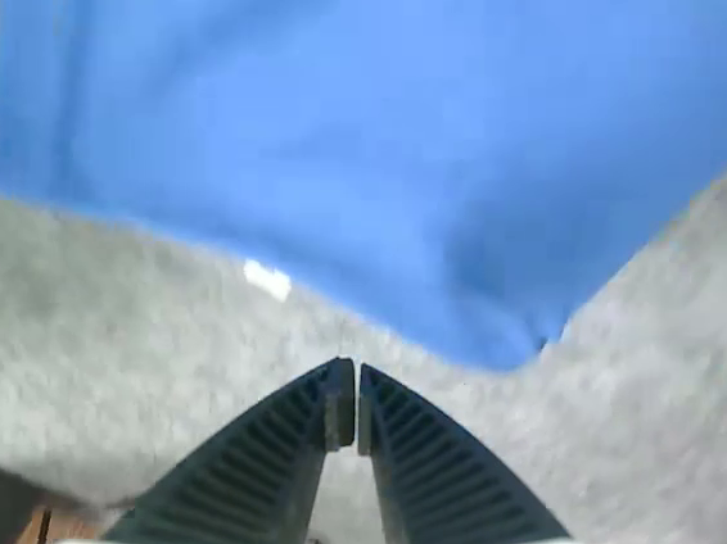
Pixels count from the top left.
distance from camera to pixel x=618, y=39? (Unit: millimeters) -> 140
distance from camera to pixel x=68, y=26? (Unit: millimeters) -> 157
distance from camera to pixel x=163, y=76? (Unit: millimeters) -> 159
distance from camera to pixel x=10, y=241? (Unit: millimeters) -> 196
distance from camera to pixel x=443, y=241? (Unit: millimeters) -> 173
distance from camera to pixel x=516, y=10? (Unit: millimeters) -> 139
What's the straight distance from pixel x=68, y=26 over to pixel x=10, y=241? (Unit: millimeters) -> 77
